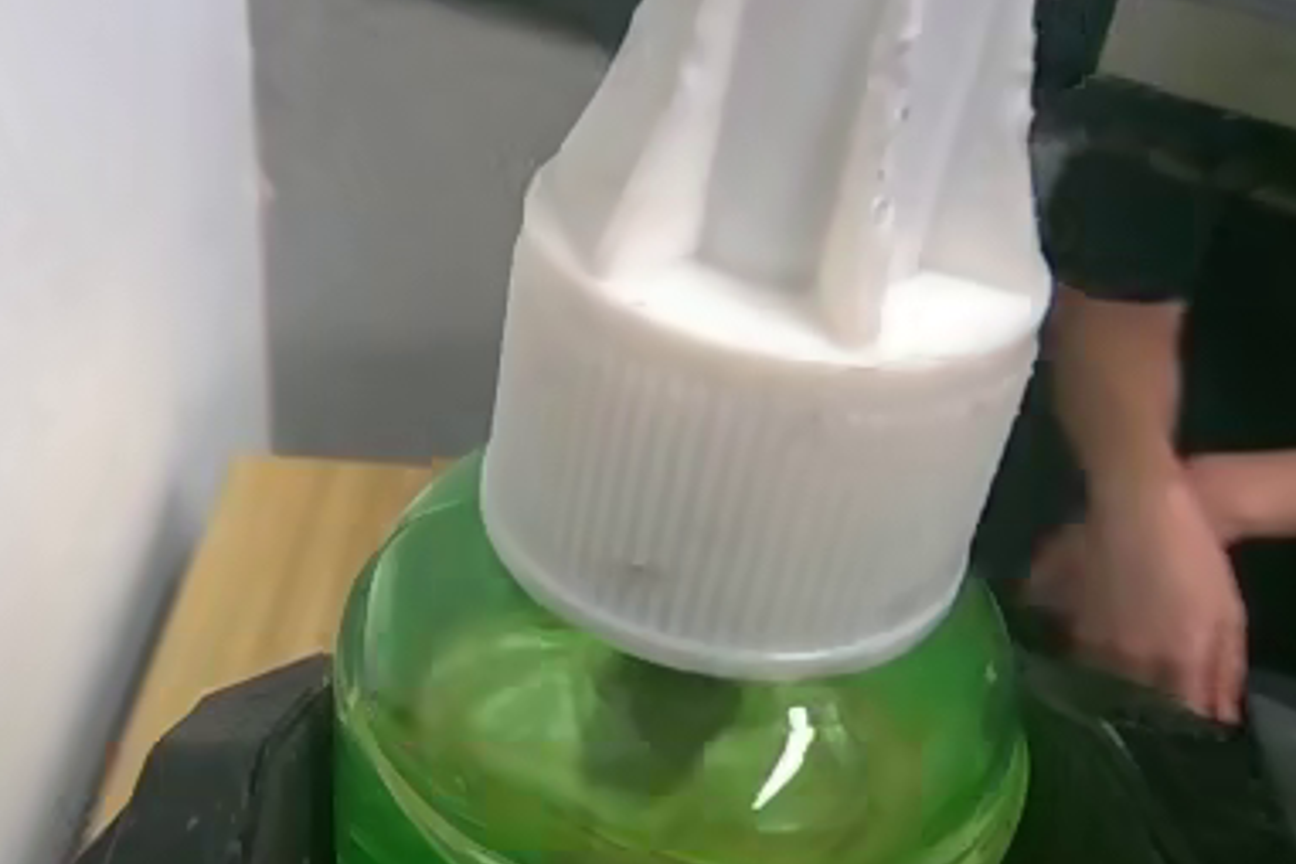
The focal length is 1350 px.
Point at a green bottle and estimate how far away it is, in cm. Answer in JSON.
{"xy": [682, 750], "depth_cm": 6.7}
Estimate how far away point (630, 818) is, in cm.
6.8
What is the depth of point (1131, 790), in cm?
7.0
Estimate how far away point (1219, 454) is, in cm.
85.0
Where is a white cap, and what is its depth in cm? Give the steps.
Pixel: (780, 273)
Edge pixels: (544, 169), (1036, 240)
Size in pixels = sqrt((1036 - 544)**2 + (240 - 169)**2) = 497 px
Physical size ~ 2.3 cm
Distance = focal length * physical size / size in pixels = 1350 * 2.3 / 497 = 6.2 cm
